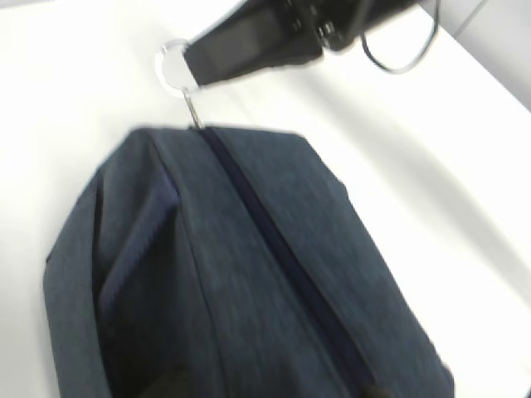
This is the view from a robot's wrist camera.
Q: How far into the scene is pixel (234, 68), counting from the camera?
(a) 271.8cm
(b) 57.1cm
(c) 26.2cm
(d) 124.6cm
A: c
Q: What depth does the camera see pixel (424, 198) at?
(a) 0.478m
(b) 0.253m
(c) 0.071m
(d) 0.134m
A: a
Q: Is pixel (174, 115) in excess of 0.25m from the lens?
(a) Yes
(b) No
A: a
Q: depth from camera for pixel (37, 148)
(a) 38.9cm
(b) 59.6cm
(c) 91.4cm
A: a
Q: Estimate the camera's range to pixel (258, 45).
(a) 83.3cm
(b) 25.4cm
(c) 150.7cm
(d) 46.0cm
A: b
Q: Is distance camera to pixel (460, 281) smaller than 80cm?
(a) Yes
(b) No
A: a
